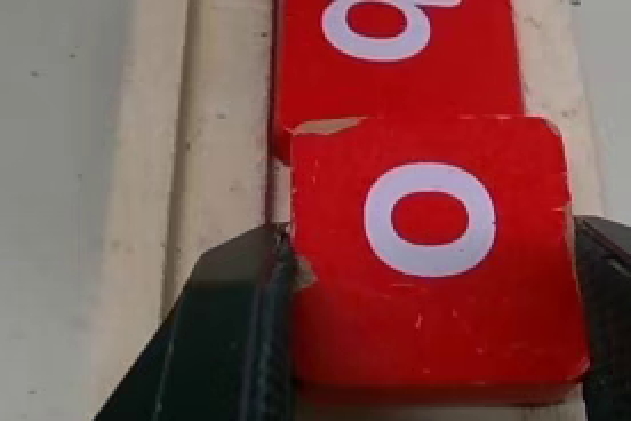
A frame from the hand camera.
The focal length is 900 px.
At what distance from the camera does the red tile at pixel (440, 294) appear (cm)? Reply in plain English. The camera is 9.1 centimeters from the red tile at pixel (440, 294).
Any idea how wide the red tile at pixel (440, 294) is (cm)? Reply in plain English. Probably around 2.8 centimeters.
